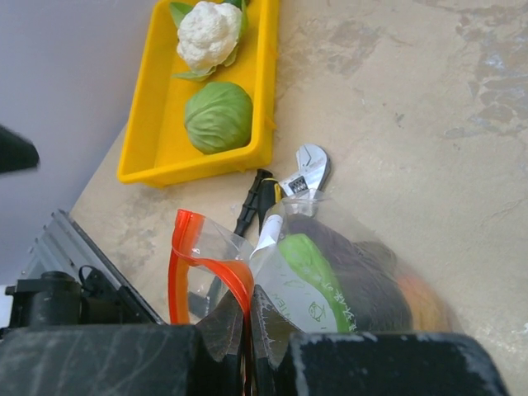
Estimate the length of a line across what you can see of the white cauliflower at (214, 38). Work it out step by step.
Real size ≈ 9.5 cm
Endpoints: (177, 36), (238, 40)
Size in pixels = √((238 - 177)² + (40 - 36)²) = 61 px
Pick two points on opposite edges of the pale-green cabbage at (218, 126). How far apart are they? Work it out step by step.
Real size ≈ 9.4 cm
Endpoints: (218, 82), (218, 153)
Size in pixels = 153 - 82 = 71 px
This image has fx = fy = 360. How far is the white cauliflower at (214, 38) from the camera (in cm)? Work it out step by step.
Depth = focal length × real size / size in pixels = 360 × 9.5 / 61 = 56.1 cm
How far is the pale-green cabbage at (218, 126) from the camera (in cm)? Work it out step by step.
Depth = focal length × real size / size in pixels = 360 × 9.4 / 71 = 47.7 cm
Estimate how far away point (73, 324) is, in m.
0.418
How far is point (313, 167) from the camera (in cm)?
42.9
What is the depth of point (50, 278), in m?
0.427
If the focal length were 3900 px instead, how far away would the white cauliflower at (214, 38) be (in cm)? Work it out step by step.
Depth = focal length × real size / size in pixels = 3900 × 9.5 / 61 = 607.4 cm
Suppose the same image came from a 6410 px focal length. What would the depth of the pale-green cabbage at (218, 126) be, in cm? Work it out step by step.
Depth = focal length × real size / size in pixels = 6410 × 9.4 / 71 = 848.6 cm
